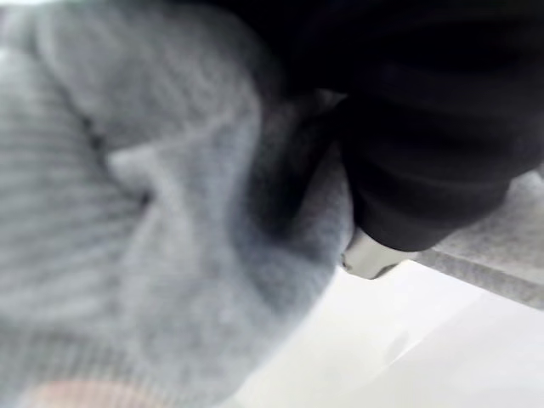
From where this photo was taken, how far away is the spot at (501,45)? -> 44 mm
How much distance separates the camera from the spot at (466,209)? -> 69 mm
How far away does the spot at (455,223) sit from the point where this was shot? -> 72 mm
What's the range from the camera to the spot at (212,161)? -> 62 mm
Camera-to-spot at (258,357) range? -> 65 mm
